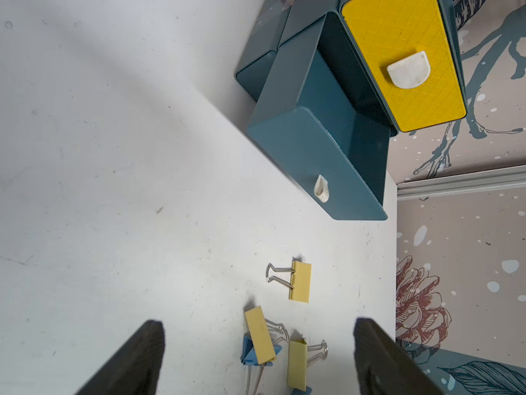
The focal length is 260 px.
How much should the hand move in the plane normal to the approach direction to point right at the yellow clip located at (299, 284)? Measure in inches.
Right by 2.2 in; down by 8.1 in.

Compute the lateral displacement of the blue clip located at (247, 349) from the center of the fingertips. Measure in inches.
Left by 0.5 in.

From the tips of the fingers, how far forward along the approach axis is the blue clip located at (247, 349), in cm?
12.2 cm.

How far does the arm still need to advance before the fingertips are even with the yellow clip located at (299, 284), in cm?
20.9 cm.

